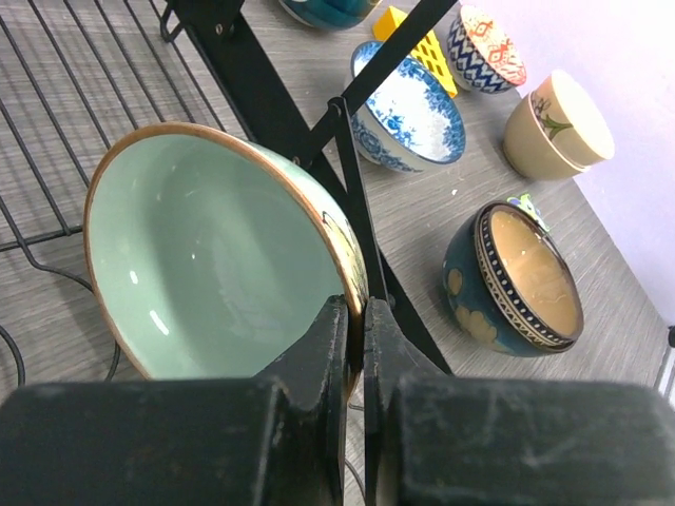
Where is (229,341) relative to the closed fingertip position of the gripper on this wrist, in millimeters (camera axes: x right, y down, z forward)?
(-53, 20, 54)

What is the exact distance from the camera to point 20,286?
0.21 m

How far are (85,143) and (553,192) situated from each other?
53.9cm

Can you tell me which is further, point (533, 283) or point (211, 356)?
point (533, 283)

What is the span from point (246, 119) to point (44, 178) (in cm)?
11.7

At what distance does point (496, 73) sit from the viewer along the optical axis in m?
0.50

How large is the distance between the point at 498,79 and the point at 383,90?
0.18 m

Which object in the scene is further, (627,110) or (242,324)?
(627,110)

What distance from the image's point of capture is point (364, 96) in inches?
8.61

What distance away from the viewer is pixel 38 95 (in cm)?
25.0

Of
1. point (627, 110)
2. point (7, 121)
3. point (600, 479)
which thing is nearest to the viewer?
point (600, 479)

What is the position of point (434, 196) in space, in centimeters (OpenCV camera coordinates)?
(9.1, -5.3, 42.3)

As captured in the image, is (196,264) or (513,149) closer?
(196,264)

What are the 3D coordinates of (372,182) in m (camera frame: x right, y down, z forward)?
(0.030, -0.059, 0.382)

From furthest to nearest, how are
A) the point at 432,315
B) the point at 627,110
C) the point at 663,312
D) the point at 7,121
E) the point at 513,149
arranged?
the point at 663,312 → the point at 627,110 → the point at 513,149 → the point at 432,315 → the point at 7,121

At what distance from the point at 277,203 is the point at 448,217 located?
275 mm

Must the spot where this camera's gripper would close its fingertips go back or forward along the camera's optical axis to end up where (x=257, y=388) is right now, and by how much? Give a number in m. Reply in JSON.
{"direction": "back", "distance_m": 0.115}

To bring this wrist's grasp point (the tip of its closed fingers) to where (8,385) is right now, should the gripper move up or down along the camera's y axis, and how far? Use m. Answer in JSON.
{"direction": "down", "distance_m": 0.035}

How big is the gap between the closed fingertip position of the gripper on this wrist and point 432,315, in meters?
0.22

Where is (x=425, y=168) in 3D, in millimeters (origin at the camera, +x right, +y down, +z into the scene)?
(69, -66, 352)

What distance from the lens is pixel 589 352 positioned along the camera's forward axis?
46.2cm

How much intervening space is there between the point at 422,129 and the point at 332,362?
35.6cm

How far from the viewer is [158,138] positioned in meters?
0.15

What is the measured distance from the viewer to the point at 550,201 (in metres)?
0.57

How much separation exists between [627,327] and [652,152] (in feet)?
0.80

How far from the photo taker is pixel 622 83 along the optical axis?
59.2 centimetres

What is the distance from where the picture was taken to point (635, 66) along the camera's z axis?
0.58m
